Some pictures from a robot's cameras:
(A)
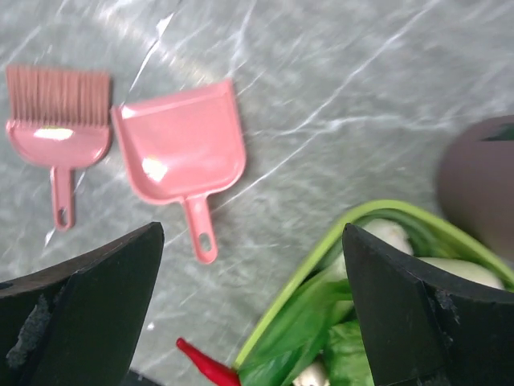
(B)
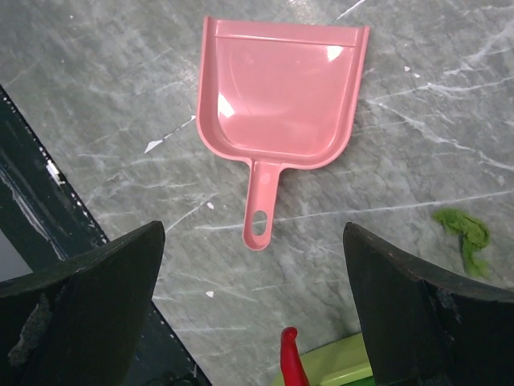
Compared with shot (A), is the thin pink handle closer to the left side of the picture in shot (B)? no
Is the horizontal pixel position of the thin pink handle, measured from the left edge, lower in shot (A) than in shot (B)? yes
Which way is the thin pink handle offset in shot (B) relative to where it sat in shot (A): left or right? right
